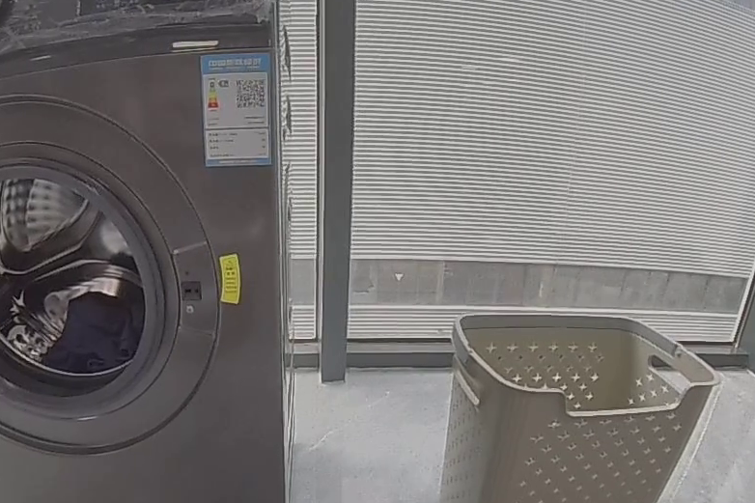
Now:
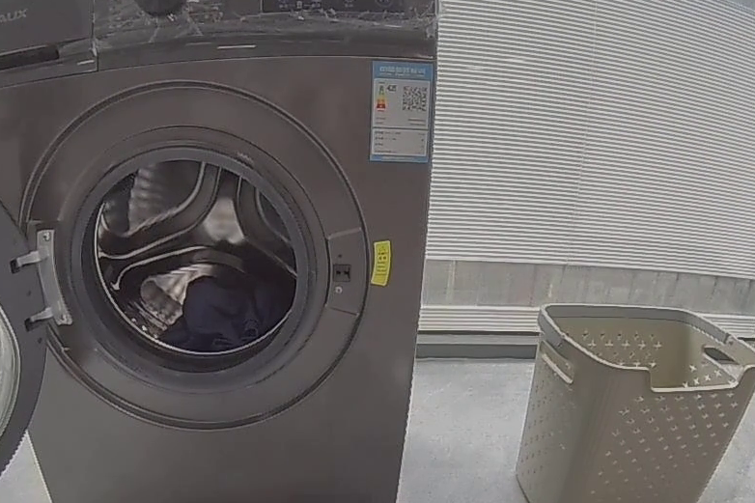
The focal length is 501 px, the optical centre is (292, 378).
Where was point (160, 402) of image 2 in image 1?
[32, 425]
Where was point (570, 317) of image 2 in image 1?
[493, 328]
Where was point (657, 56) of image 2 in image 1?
[613, 41]
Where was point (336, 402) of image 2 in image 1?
[203, 427]
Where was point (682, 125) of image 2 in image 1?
[643, 115]
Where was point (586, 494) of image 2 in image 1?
out of view
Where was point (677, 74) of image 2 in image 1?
[636, 61]
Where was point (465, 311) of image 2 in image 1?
[410, 317]
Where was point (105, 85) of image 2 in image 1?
out of view
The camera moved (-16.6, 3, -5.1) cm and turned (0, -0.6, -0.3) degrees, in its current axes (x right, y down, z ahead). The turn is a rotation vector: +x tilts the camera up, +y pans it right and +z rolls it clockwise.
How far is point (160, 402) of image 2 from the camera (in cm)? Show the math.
Match in image 1: (32, 425)
Lens distortion: too large to triangulate
Depth by eye ≈ 70.0 cm
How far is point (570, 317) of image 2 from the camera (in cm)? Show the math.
Match in image 1: (493, 328)
Lens distortion: too large to triangulate
Depth by eye ≈ 84.4 cm
